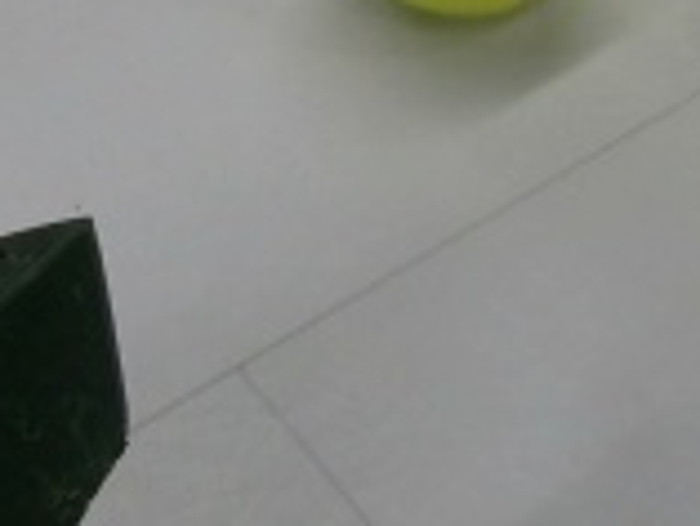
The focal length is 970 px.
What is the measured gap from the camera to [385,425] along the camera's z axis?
17.3 centimetres

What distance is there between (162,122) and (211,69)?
0.069 feet

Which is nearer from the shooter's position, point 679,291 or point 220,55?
point 679,291

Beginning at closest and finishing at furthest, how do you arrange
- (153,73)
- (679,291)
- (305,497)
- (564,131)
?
(305,497), (679,291), (564,131), (153,73)

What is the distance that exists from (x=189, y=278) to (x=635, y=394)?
0.09 m

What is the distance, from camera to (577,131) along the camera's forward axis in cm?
22.1

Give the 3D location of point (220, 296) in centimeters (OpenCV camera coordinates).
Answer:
(-2.4, 0.7, 19.6)

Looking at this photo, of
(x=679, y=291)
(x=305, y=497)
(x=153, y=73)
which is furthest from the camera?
(x=153, y=73)

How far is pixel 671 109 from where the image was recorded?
0.738 ft

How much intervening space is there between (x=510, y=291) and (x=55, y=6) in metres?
0.14

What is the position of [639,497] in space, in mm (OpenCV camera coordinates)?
(50, 41, 160)

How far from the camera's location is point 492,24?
24.9 cm

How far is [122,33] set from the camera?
25.4cm

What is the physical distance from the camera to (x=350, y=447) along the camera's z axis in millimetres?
171

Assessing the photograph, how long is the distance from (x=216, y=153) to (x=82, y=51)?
2.02 inches

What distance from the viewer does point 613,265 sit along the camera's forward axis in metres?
0.20

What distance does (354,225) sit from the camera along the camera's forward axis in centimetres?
20.6

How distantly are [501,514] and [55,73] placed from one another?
0.15 metres

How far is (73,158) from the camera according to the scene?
22.5 cm

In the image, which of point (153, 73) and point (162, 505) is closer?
point (162, 505)

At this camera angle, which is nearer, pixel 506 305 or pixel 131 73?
pixel 506 305

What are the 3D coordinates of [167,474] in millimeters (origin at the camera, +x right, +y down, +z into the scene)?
(-31, 37, 170)

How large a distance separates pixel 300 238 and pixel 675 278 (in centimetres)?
7.7
